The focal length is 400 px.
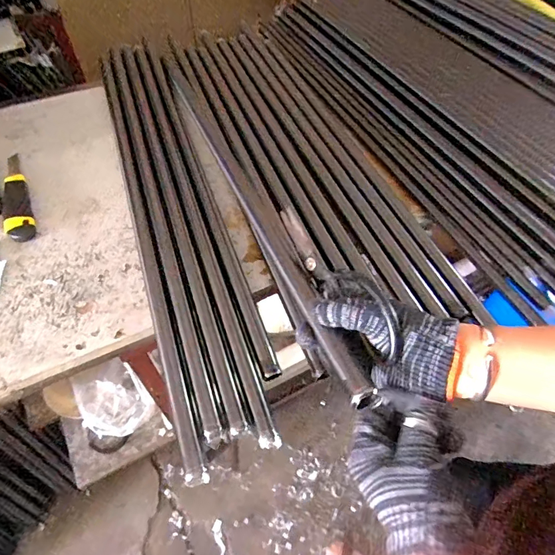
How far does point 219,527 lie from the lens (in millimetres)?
1084

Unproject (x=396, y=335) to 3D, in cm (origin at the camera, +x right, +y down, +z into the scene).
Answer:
(9.5, 4.6, 31.8)

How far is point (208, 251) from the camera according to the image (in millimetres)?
552

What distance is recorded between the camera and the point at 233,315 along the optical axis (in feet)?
1.639

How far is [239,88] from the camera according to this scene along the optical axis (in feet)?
2.592

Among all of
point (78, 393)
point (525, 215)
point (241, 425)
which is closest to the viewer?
point (241, 425)

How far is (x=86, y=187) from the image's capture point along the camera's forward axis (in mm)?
647

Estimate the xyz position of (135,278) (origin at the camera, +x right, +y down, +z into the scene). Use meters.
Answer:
(-0.194, 0.001, 0.546)

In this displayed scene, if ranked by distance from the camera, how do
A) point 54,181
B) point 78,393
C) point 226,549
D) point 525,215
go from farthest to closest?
point 226,549 → point 78,393 → point 54,181 → point 525,215

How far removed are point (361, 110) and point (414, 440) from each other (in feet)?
2.062

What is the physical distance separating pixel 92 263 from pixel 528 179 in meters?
0.649

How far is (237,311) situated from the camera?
1.652ft

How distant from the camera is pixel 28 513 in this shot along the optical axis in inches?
39.40

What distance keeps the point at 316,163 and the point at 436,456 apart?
1.654ft

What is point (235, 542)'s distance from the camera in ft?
3.506

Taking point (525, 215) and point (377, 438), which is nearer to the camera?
point (377, 438)

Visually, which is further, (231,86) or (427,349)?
(231,86)

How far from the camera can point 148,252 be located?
1.812 ft

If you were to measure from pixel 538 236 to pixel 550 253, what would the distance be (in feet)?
0.093

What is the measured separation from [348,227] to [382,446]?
1.155ft

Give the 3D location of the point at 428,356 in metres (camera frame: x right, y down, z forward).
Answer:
(0.119, 0.062, 0.315)

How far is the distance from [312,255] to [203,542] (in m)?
1.021

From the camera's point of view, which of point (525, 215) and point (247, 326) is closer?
point (247, 326)
